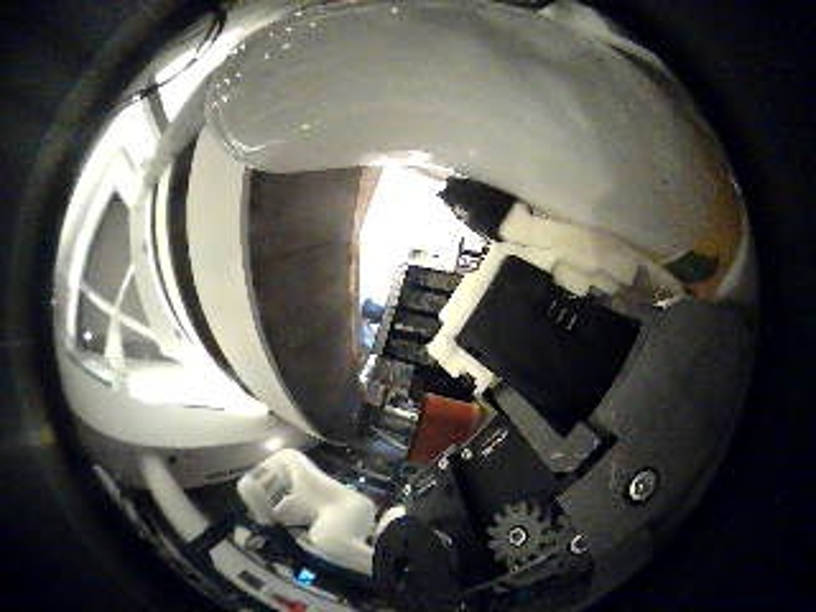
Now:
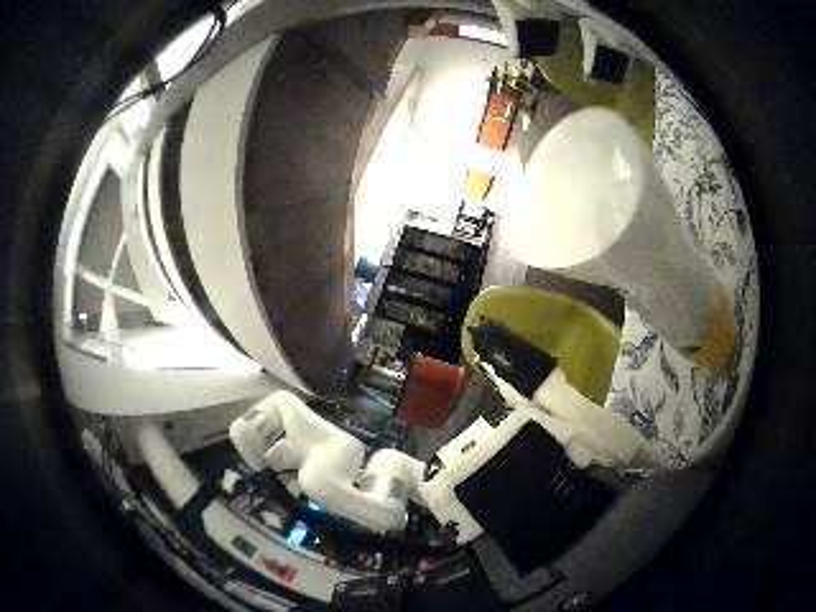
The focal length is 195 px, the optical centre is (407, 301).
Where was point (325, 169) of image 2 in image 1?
[328, 214]
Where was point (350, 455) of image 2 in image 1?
[361, 514]
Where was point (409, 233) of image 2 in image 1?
[413, 271]
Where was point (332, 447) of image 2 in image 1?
[342, 507]
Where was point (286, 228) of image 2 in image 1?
[292, 272]
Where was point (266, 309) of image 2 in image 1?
[272, 350]
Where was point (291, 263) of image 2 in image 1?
[298, 307]
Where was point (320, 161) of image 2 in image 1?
[322, 206]
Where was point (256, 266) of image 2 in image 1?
[261, 306]
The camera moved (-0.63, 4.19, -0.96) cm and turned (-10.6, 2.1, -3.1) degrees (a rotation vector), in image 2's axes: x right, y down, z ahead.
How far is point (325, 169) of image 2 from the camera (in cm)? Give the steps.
Match in image 1: (328, 214)
Lens distortion: too large to triangulate
Estimated depth ≈ 161.5 cm
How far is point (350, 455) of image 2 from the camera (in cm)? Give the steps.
Match in image 1: (361, 514)
Lens distortion: too large to triangulate
Estimated depth ≈ 29.7 cm
